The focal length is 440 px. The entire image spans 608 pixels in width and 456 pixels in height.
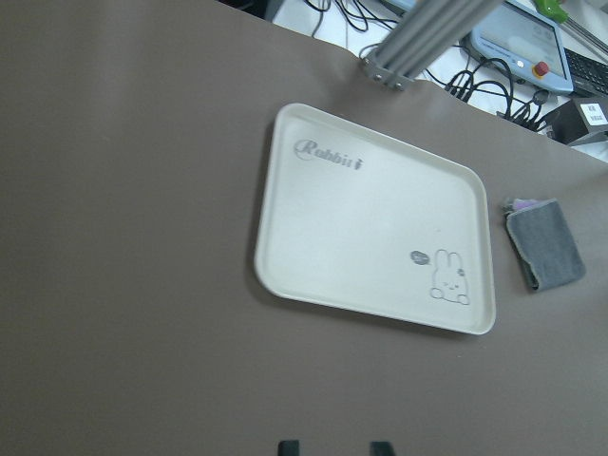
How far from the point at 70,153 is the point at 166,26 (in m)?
0.178

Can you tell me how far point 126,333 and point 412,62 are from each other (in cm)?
43.7

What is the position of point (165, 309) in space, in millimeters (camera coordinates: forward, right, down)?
(370, -116, 66)

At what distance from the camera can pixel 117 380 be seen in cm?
33.7

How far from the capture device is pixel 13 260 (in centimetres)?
33.0

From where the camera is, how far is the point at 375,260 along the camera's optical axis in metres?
0.486

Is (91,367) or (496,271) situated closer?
(91,367)

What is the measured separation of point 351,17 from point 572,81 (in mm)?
581

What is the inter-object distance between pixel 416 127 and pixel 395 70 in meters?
0.081

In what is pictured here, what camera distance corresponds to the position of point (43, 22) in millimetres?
399

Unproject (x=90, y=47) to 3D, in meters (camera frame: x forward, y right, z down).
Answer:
(0.413, -0.200, -0.172)

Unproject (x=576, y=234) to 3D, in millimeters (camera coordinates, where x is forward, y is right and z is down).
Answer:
(685, 422, 6)

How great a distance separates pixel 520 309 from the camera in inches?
22.49

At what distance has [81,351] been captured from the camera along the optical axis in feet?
1.089

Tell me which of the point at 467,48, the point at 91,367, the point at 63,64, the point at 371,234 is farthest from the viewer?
the point at 467,48

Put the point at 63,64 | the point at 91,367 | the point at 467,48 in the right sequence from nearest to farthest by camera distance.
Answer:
the point at 91,367
the point at 63,64
the point at 467,48

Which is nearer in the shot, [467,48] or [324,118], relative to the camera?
[324,118]

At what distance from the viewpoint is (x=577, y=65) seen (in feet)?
3.427

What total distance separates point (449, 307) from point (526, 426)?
0.544 ft

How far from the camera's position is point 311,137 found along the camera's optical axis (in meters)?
0.498

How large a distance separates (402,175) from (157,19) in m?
0.324

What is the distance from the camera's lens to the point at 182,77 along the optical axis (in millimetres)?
448
